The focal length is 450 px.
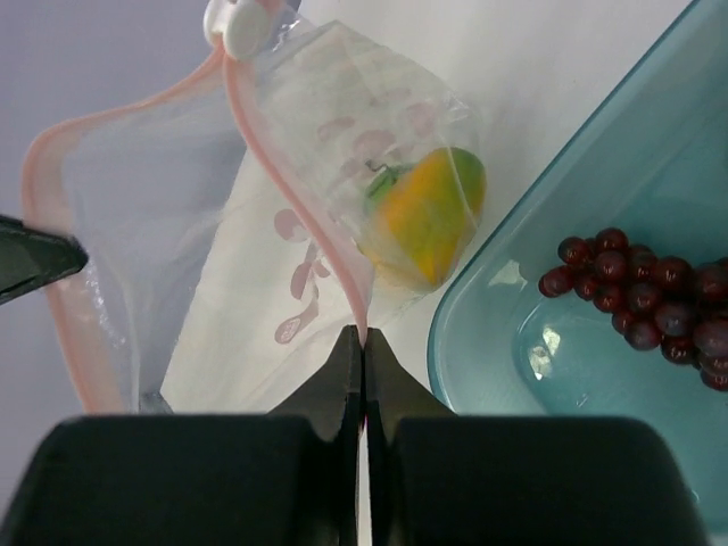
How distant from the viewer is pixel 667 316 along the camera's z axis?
0.838ft

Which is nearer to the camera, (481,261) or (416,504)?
(416,504)

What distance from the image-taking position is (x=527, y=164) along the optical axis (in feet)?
1.23

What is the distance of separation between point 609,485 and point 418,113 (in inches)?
17.00

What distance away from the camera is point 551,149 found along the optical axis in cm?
36.4

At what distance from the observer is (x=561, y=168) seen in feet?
0.91

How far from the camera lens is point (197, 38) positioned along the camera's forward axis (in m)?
0.55

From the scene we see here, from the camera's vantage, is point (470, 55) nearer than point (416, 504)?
No

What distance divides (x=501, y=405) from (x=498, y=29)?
0.33 meters

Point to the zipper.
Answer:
(348,271)

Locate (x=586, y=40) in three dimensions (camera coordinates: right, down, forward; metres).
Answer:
(0.175, -0.191, 0.355)

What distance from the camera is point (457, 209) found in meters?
0.32

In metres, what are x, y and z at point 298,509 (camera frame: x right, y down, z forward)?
(-0.006, 0.019, 0.037)

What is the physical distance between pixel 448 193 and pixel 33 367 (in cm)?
59.9

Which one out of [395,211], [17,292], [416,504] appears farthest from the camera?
[395,211]

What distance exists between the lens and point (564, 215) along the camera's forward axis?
1.008ft

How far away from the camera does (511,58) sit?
39.2cm

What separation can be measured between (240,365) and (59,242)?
1.407ft
